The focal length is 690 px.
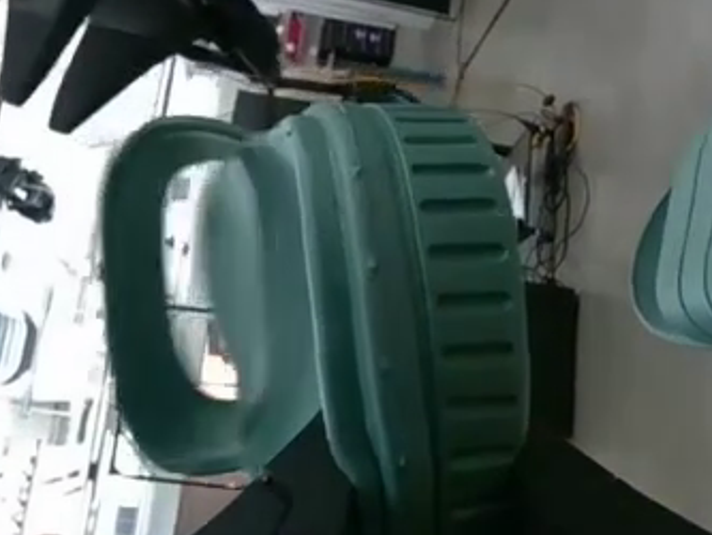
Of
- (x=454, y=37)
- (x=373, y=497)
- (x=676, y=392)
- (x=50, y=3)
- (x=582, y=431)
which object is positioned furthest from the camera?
(x=454, y=37)

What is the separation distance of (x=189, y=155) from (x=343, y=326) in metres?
0.114

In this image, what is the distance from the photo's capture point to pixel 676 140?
2.283m

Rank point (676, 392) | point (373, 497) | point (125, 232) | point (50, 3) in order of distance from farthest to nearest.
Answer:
point (676, 392)
point (50, 3)
point (125, 232)
point (373, 497)

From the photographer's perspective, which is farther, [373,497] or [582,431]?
[582,431]

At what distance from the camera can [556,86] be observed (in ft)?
10.864

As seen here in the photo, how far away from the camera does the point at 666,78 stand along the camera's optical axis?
2401 millimetres

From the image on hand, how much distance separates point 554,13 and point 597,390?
76.84 inches

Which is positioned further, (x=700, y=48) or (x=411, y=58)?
(x=411, y=58)

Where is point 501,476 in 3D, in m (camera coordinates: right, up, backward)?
(0.016, -0.024, -0.077)

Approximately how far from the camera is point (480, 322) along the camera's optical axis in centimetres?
8.1

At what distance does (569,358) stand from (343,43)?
160.14 inches

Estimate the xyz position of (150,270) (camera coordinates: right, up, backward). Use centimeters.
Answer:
(-5.3, -0.1, -17.8)

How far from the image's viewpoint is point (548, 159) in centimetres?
316.2

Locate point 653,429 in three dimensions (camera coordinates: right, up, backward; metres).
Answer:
(0.928, -0.505, -2.143)

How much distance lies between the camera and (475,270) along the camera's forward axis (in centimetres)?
8.1

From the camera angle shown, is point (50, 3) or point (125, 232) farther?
point (50, 3)

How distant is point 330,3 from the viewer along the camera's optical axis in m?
5.438

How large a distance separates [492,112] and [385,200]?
3958 millimetres

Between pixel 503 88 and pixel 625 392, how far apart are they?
218.3cm

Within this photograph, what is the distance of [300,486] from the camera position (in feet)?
0.234

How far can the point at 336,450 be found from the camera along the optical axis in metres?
0.079
